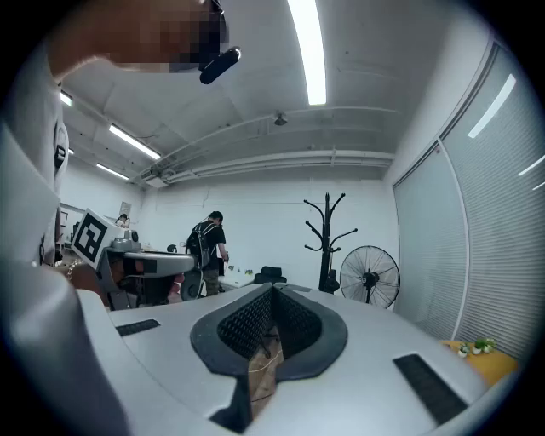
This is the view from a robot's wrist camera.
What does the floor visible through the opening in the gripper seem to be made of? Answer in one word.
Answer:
Wood
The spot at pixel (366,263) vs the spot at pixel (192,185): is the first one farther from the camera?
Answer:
no
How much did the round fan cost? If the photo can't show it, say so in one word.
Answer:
Unknown
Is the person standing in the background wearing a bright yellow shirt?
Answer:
No, the person in the background is wearing a dark shirt.
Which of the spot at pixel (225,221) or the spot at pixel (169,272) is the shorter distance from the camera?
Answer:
The closer one is the spot at pixel (169,272).
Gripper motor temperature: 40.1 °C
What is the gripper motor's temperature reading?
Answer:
40.1 °C
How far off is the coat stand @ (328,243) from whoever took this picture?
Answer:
Somewhere near 0.8 m.
